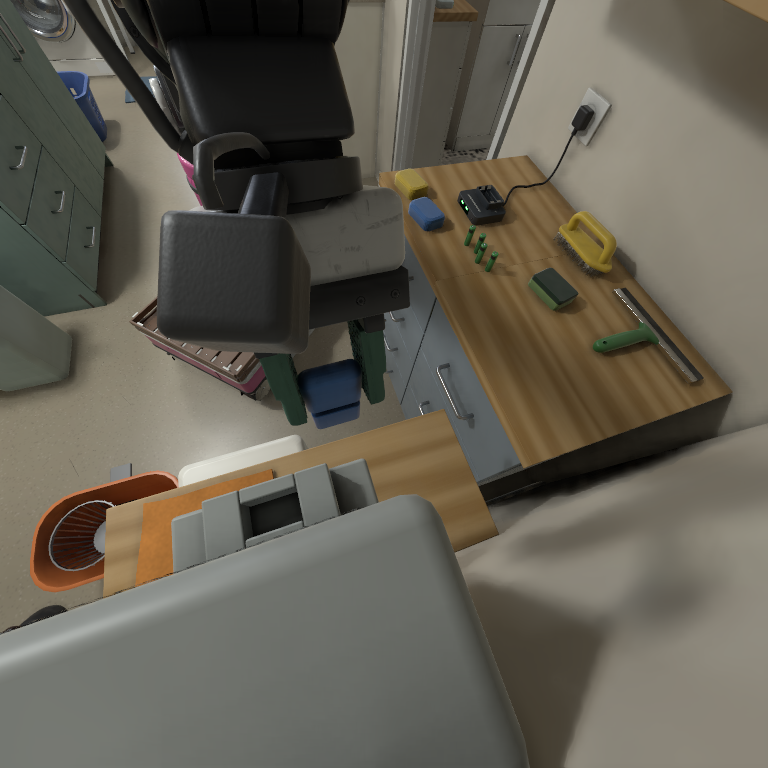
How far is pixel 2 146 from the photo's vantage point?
118.3 cm

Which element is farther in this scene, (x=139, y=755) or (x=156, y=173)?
(x=156, y=173)

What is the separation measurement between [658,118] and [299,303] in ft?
3.144

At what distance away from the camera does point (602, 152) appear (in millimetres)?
746

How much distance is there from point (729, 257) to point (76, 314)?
2419 millimetres

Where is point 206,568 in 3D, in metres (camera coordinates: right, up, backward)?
(-0.046, -0.048, -0.081)

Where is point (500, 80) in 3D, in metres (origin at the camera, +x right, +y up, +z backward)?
(0.808, 2.105, -2.150)

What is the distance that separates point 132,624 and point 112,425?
169.7 cm

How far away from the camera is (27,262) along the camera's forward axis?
1.311 meters

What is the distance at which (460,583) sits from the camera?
0.083 m

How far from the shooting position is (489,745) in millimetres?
67

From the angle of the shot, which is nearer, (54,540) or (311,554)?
(311,554)

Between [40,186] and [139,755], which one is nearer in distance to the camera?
[139,755]

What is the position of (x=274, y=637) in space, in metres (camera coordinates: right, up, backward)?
(-0.026, -0.059, -0.072)

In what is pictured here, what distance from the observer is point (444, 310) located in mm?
691

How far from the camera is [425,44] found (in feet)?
4.755

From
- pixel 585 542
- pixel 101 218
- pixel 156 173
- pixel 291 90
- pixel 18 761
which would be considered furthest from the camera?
pixel 156 173

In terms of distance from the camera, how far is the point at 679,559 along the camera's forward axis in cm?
16.0

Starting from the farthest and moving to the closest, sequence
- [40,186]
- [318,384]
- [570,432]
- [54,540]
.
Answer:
[40,186] > [54,540] > [570,432] > [318,384]

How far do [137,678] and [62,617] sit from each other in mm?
26

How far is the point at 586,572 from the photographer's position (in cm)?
18.7

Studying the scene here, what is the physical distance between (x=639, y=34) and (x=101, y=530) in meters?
1.960

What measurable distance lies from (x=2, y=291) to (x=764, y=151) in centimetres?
221.0
